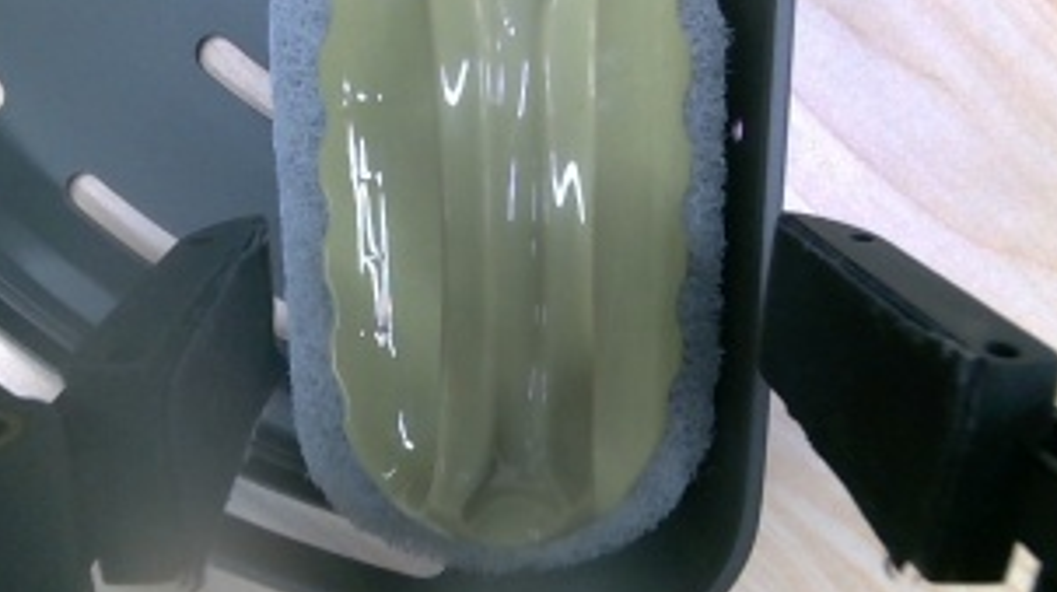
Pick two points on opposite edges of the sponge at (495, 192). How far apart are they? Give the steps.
Real size: about 7.2 cm
Edges: (281, 192), (722, 192)
Size in pixels = 722 - 281 = 441 px
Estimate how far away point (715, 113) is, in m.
0.128
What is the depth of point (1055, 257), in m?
0.161
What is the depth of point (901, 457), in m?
0.075
